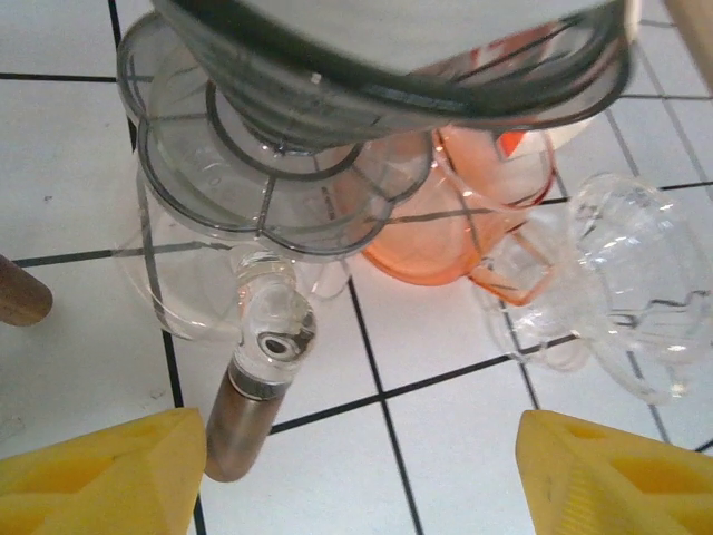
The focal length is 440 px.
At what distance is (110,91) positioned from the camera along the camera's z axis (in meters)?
0.236

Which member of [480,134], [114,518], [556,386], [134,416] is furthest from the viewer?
[480,134]

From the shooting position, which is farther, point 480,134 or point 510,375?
point 480,134

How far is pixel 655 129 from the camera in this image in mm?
426

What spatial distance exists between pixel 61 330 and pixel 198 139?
0.422ft

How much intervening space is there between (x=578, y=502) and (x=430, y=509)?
7.09 inches

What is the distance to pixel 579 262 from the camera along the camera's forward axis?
0.692 feet

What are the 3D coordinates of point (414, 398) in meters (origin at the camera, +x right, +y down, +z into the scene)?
(0.034, 0.071, 0.244)

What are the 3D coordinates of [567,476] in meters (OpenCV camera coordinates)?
(0.036, 0.035, 0.073)

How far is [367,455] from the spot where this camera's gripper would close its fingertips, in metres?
0.144

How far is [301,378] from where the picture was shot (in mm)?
225

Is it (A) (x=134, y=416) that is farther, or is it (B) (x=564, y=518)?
(A) (x=134, y=416)

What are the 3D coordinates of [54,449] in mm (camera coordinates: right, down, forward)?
(-50, 30, 72)

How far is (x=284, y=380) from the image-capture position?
0.129m

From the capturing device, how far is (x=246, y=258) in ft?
0.439

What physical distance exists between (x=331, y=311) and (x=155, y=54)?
0.152 m

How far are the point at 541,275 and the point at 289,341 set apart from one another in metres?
0.156

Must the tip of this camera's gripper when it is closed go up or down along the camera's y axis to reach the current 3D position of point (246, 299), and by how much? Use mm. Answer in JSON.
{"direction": "up", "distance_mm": 26}

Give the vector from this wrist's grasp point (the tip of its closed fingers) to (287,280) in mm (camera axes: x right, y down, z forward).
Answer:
(-21, -31, 36)

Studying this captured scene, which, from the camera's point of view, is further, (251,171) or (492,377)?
(492,377)

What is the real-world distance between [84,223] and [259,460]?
0.462 feet

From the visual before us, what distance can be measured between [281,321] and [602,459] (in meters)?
0.081

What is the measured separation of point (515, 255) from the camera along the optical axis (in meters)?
0.301

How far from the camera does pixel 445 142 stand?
12.46 inches

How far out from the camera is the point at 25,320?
171 millimetres

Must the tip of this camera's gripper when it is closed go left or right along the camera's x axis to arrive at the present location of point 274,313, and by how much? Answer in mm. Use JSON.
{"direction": "left", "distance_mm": 23}

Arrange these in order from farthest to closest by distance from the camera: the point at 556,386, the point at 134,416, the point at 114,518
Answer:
the point at 556,386
the point at 134,416
the point at 114,518
